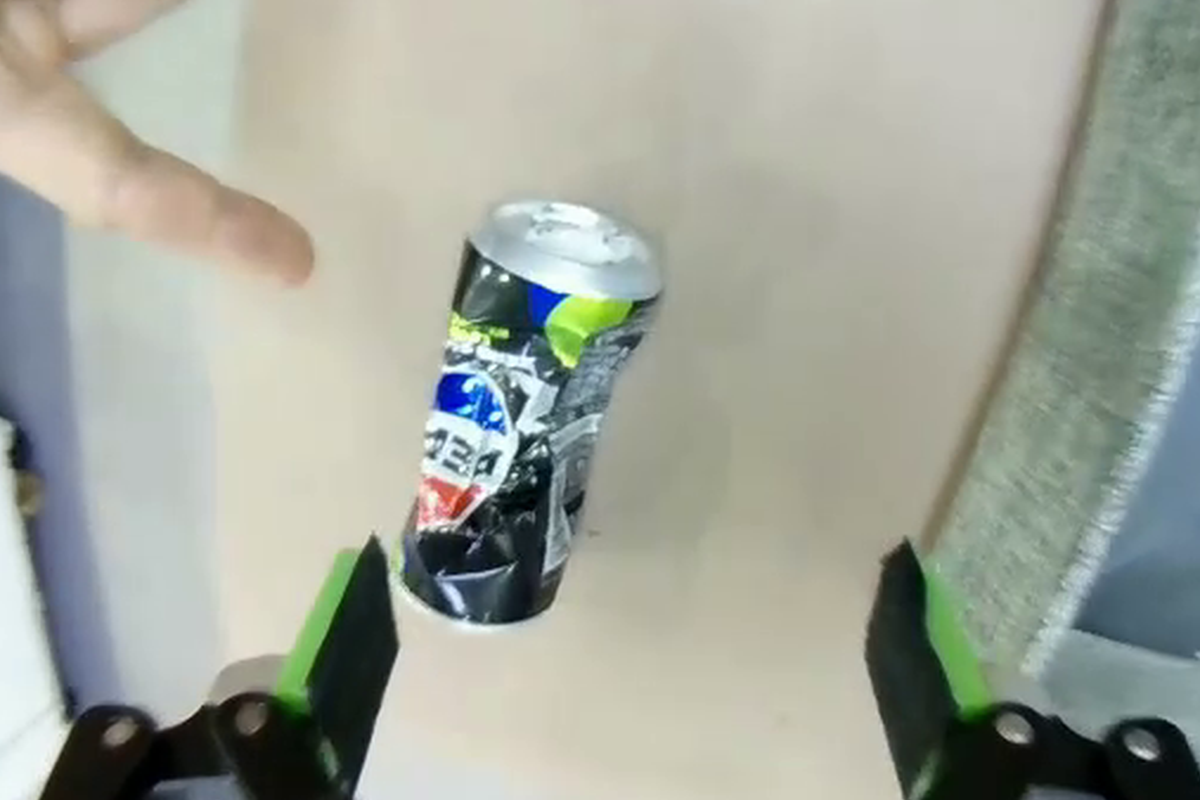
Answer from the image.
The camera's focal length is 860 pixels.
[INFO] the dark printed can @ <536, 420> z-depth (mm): 215
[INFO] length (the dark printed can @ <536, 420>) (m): 0.12
